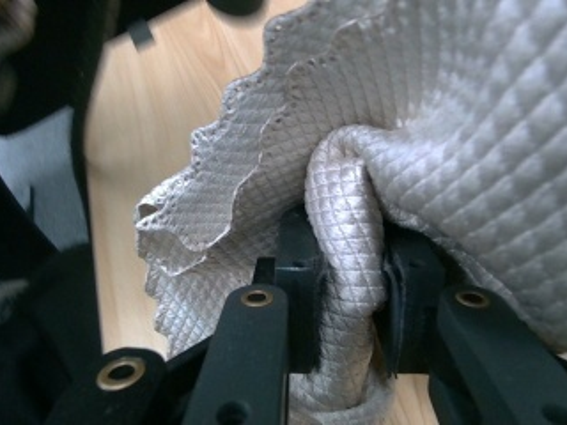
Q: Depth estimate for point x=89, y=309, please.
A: 25.2 centimetres
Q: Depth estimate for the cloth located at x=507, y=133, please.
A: 5.6 centimetres
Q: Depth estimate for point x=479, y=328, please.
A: 5.9 centimetres
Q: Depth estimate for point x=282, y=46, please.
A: 7.6 centimetres
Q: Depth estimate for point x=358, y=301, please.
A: 7.6 centimetres
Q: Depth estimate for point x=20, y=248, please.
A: 36.6 centimetres
